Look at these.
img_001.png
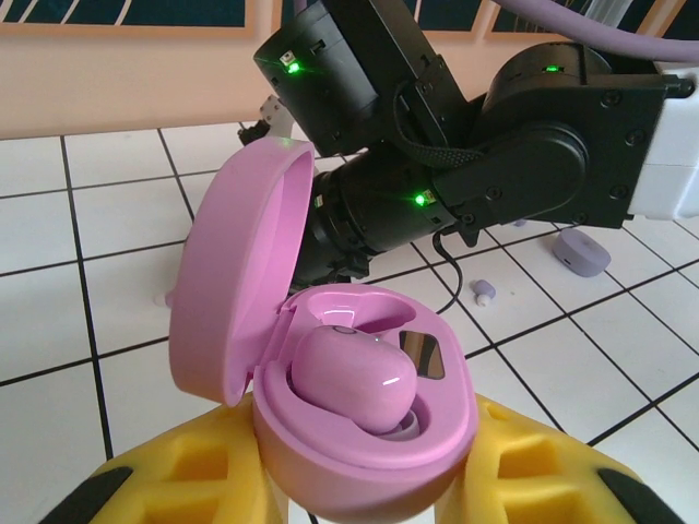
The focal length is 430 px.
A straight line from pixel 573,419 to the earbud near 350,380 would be 34 cm long.
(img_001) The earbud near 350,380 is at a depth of 7 cm.
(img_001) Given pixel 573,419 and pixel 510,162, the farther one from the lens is pixel 573,419.
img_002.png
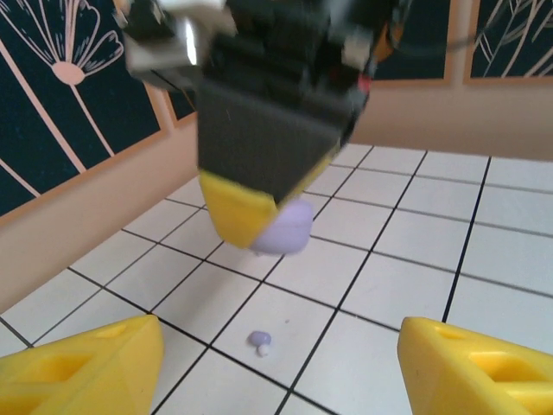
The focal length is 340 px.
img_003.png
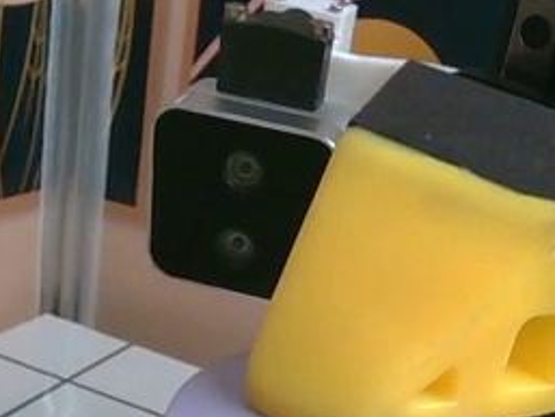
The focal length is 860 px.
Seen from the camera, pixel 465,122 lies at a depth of 11 cm.
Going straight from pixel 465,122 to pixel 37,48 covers 70 cm.
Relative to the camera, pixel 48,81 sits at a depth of 79 cm.
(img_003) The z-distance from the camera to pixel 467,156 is 10 cm.
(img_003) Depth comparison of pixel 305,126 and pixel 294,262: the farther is pixel 305,126.
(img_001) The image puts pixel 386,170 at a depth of 21 cm.
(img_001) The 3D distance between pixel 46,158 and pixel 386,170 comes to 40 cm.
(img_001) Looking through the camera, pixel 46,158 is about 44 cm away.
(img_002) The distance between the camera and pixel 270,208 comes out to 13 cm.
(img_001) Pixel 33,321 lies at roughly 31 cm from the camera.
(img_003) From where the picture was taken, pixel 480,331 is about 9 cm away.
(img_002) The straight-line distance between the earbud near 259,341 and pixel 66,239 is 36 cm.
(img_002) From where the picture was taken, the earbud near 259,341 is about 34 cm away.
